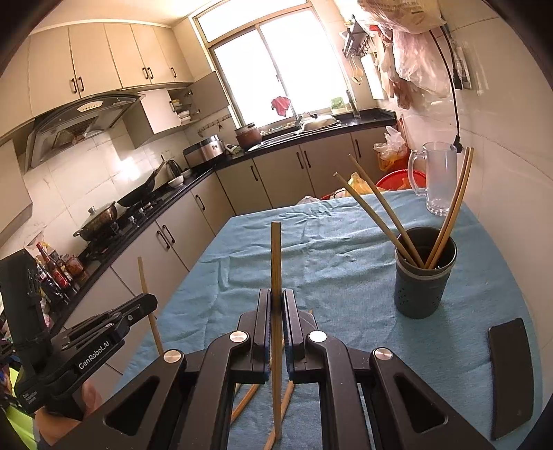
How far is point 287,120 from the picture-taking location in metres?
1.834

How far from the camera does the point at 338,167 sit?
1.382m

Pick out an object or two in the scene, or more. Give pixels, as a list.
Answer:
- range hood [83,121]

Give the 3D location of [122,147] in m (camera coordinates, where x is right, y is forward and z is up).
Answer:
(-1.263, 1.338, 0.772)

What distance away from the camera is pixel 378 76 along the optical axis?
96.4 cm

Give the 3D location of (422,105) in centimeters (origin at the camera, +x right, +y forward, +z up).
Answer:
(63.8, 59.1, 56.8)

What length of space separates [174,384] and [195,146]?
177.8 cm

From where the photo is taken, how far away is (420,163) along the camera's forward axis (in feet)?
2.858

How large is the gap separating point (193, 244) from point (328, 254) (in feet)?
3.761

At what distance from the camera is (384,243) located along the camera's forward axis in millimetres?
370

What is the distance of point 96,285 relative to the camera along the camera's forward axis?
2.292 feet

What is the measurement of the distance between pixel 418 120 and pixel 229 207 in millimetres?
1554

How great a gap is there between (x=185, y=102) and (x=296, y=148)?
1436 mm

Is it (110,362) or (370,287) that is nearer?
(370,287)

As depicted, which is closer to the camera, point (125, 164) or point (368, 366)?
point (368, 366)

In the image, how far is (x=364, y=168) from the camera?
52.02 inches

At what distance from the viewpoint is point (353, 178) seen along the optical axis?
2.658ft

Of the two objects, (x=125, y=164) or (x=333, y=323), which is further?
(x=125, y=164)
